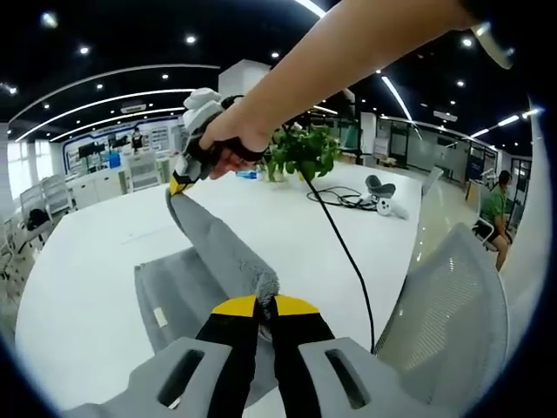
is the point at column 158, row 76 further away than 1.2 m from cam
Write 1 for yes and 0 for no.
1
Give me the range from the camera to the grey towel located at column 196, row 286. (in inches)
11.9 in
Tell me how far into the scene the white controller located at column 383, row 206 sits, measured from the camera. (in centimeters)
59.9 cm
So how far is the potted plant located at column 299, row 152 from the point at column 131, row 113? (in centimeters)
682.3 cm
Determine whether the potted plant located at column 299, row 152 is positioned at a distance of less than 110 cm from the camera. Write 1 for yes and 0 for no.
1
